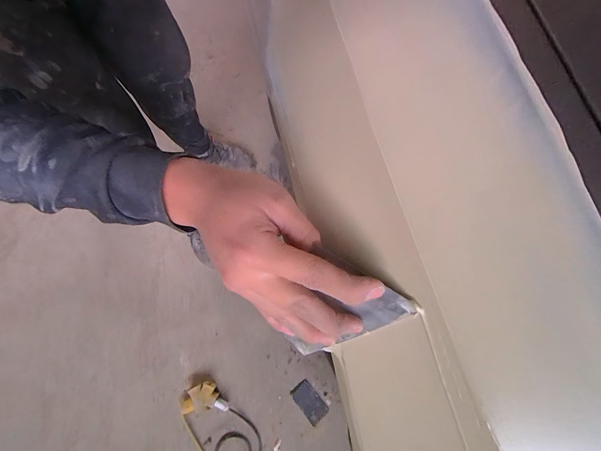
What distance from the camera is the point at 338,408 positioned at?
2.815 feet

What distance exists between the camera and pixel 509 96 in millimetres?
140

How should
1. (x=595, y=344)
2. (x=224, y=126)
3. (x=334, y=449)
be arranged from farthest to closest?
(x=224, y=126) > (x=334, y=449) > (x=595, y=344)

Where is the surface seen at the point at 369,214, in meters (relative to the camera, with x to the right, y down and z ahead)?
(0.050, -0.008, 0.191)

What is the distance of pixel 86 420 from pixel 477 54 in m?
1.260

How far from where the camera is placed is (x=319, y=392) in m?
0.870

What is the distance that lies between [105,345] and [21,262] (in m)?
0.487

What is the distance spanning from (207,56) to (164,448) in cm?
165.6

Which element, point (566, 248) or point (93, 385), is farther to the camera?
point (93, 385)

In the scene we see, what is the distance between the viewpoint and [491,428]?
0.144 metres

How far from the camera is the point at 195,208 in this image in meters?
0.198

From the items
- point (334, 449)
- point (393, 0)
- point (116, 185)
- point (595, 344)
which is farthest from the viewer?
point (334, 449)

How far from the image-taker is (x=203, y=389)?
33.16 inches

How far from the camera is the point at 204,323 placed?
0.933 metres

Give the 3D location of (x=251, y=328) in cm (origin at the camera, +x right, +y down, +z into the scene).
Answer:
(-17.7, 36.7, 93.8)

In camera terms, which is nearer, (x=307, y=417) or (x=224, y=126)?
(x=307, y=417)

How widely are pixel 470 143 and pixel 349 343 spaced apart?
0.552 ft

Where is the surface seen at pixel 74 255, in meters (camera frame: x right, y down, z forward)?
(-0.879, 0.115, 1.021)

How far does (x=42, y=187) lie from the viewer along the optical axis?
22.1 centimetres

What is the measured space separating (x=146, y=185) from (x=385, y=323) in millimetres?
209

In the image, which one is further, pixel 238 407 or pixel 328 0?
pixel 238 407

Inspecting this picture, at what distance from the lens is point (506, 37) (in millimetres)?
139

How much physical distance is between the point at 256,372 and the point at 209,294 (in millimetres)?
316
